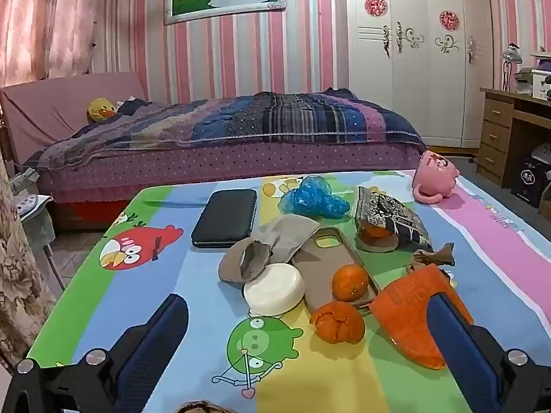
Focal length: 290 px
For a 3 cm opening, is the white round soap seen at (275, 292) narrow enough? No
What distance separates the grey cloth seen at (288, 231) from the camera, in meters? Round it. About 0.36 m
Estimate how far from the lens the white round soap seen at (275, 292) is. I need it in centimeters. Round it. About 27 cm
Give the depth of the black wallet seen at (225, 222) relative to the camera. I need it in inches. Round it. About 16 in
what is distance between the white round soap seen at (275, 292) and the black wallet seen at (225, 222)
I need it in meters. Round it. About 0.17 m
